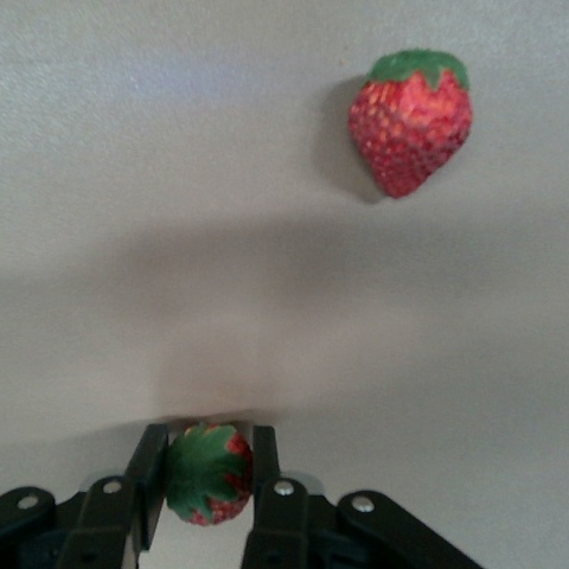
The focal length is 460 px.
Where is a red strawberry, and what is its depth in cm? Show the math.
Location: (409, 123)
Opposite edges: (371, 70), (449, 156)
Apparent span = sqrt((449 - 371)**2 + (156 - 70)**2) = 116 px
True span ~ 3.1 cm
Depth = focal length * true span / apparent span = 460 * 3.1 / 116 = 12.3 cm
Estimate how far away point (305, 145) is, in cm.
14.2
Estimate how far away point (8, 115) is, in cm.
13.5
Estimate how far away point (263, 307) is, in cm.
15.4
